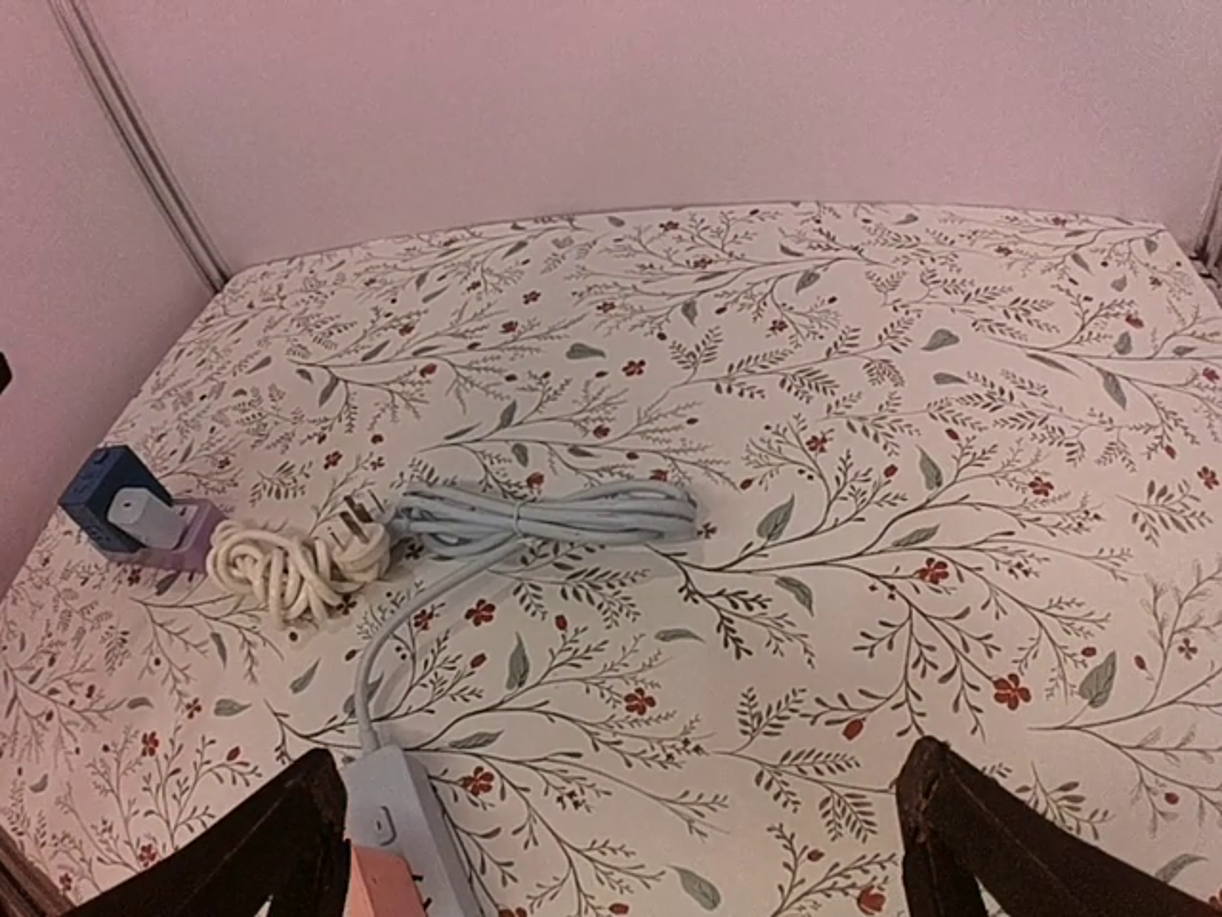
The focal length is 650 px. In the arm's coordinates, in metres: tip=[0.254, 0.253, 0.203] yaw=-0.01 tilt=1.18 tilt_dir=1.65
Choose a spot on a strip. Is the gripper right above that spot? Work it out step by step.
Strip: at (394, 828)
Where the gripper would land: (726, 879)
Offset right in the picture: about -0.143 m
Offset up in the picture: about 0.022 m
Picture right, in the arm's axes = (cos(yaw), sin(yaw)) = (cos(-0.01), sin(-0.01)) = (1.000, -0.010)
Picture up, in the arm's axes = (-sin(yaw), cos(yaw)) = (0.010, 1.000)
Move = offset right * picture right + offset up * picture up = -0.143 * (1.000, -0.010) + 0.022 * (0.010, 1.000) = (-0.143, 0.023) m
New position = tip + move = (0.254, 0.253) + (-0.143, 0.023) = (0.111, 0.276) m
Length of the move = sqrt((-0.143)^2 + 0.023^2) = 0.145 m
Lined up (within 0.02 m)? 0.145 >= 0.02, so no
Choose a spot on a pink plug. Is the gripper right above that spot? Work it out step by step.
Pink plug: at (375, 891)
Where the gripper would land: (726, 879)
Offset right in the picture: about -0.127 m
Offset up in the picture: about -0.011 m
Picture right, in the arm's axes = (cos(yaw), sin(yaw)) = (cos(-0.01), sin(-0.01)) = (1.000, -0.010)
Picture up, in the arm's axes = (-sin(yaw), cos(yaw)) = (0.010, 1.000)
Move = offset right * picture right + offset up * picture up = -0.127 * (1.000, -0.010) + (-0.011) * (0.010, 1.000) = (-0.127, -0.010) m
New position = tip + move = (0.254, 0.253) + (-0.127, -0.010) = (0.127, 0.243) m
Length of the move = sqrt((-0.127)^2 + (-0.010)^2) = 0.127 m
Lined up (within 0.02 m)? 0.127 >= 0.02, so no
